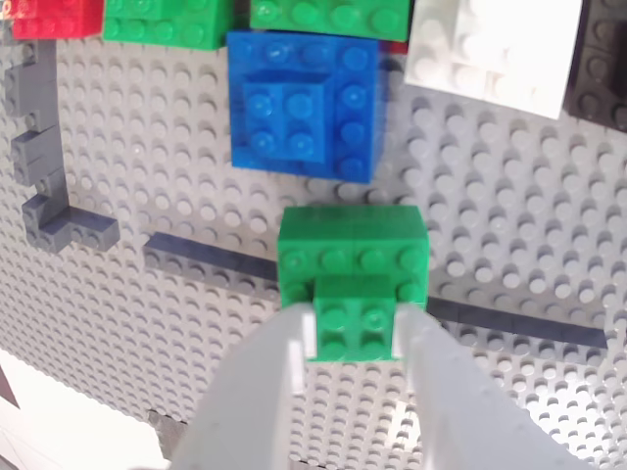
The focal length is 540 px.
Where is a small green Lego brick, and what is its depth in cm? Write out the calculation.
Position in the image: (356, 307)
Edges: (316, 318), (393, 318)
Span in the image = 393 - 316 = 77 px
Physical span ≈ 1.6 cm
Distance from the camera = focal length * physical span / span in the image = 540 * 1.6 / 77 = 11.2 cm
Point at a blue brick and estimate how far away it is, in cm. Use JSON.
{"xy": [306, 92], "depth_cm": 9.8}
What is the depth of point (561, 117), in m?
0.12
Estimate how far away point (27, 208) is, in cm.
15.3
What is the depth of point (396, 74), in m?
0.12
